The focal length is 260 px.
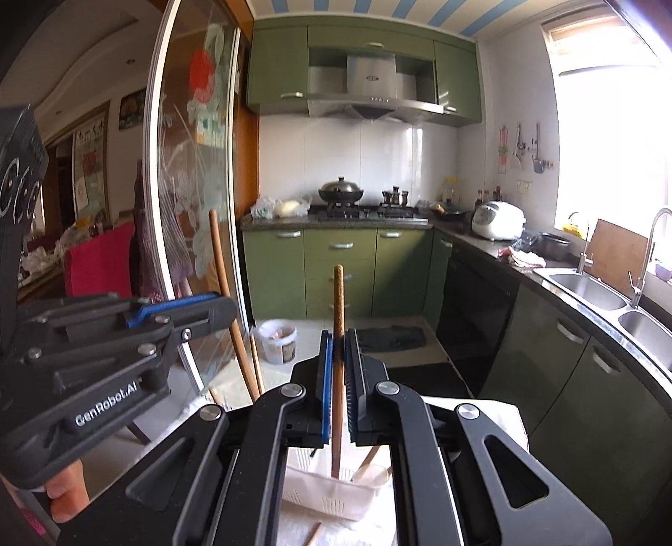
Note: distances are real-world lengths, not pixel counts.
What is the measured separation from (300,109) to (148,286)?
1.581 meters

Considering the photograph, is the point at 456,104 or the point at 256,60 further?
the point at 456,104

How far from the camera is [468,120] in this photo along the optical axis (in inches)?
60.43

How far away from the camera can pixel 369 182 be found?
2006 millimetres

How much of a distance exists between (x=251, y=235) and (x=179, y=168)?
2.582 feet

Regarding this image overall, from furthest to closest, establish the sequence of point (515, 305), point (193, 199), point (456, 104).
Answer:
point (456, 104), point (193, 199), point (515, 305)

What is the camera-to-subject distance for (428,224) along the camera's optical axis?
5.256 feet

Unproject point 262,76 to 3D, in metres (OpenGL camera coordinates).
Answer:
(-0.482, 1.357, -1.312)

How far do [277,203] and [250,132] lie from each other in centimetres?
62.9

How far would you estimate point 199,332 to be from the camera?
4.34 inches

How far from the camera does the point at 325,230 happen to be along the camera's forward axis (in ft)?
5.218

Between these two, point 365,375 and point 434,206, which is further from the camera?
point 434,206

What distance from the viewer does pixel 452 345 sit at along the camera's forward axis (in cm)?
138.6

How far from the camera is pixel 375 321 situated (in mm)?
1891

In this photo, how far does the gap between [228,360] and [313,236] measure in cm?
91.0

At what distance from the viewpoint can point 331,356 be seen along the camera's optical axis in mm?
105

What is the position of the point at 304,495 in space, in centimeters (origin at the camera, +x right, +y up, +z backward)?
(-3.2, -23.2, -20.1)
